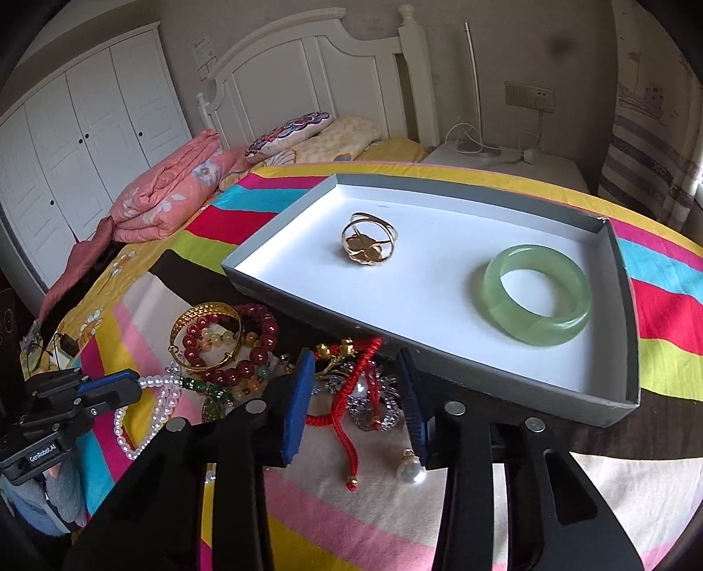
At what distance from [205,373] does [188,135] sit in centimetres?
239.8

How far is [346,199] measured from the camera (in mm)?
292

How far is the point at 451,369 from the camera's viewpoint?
0.398 feet

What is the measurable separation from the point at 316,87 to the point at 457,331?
1.221 m

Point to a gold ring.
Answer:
(367, 241)

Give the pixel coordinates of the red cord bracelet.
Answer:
(340,408)

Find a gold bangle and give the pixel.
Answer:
[207,334]

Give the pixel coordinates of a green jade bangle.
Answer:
(538, 294)

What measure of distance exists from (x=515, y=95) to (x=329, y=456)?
3.421ft

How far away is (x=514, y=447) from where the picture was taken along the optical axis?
0.200 feet

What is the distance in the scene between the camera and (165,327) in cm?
21.7

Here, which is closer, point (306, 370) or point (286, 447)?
point (286, 447)

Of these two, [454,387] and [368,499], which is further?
[454,387]

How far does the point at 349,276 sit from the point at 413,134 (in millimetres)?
953

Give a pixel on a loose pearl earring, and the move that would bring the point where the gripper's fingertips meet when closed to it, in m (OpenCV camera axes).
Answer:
[411,472], offset (0.024, 0.043, -0.033)

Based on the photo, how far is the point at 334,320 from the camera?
149 mm

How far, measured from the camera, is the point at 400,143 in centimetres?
87.5

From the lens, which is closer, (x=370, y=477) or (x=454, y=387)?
(x=370, y=477)

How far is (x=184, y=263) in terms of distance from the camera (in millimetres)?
297

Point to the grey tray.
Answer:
(624,308)

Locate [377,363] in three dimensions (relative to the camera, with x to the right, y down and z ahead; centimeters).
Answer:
(1.3, 4.2, 15.0)

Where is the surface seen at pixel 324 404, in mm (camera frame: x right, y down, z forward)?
(-16, 63, 140)

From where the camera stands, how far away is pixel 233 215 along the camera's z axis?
36.3 cm
